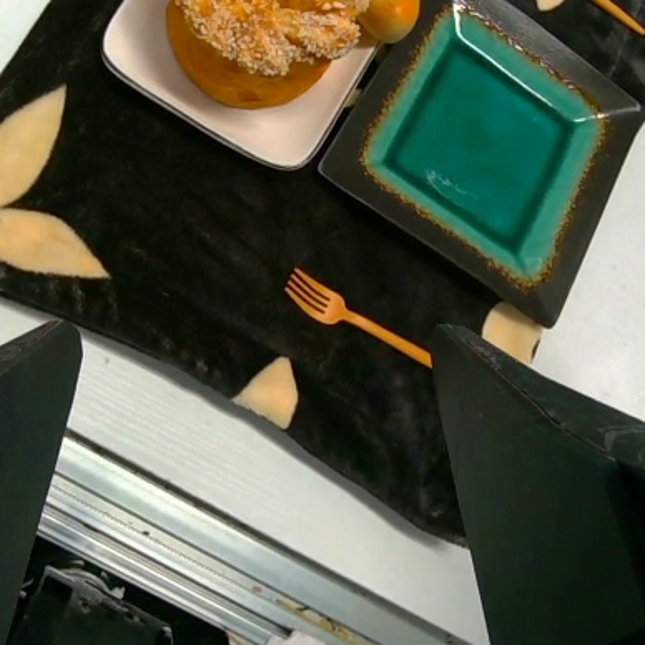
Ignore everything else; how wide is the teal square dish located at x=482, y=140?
20.6 cm.
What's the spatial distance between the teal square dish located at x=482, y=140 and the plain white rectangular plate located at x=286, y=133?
15.8 cm.
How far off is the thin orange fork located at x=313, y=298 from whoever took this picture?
43.5 cm.
